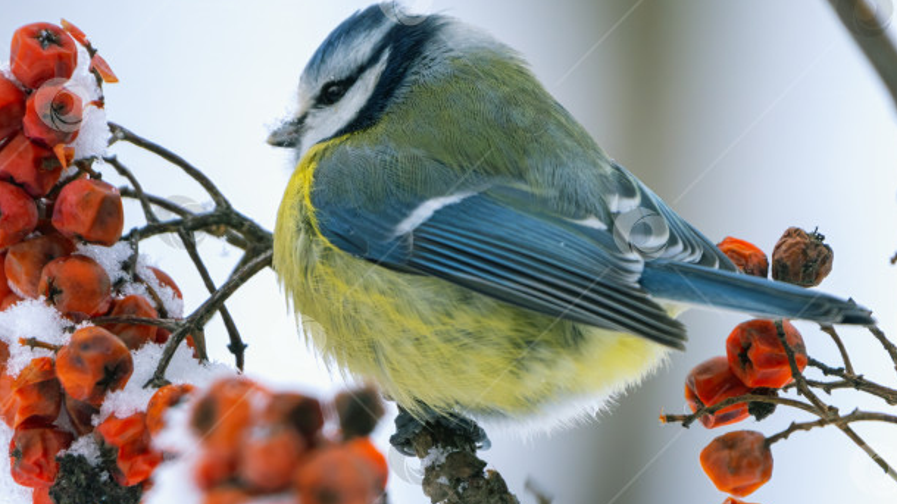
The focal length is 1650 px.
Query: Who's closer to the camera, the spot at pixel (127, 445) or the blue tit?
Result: The spot at pixel (127, 445) is the nearer one.
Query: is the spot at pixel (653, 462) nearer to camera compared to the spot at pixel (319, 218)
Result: no
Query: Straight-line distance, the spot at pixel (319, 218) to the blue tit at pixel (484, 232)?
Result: My estimate is 3.0 centimetres.
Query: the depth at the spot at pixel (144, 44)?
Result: It's 43.1 centimetres away.
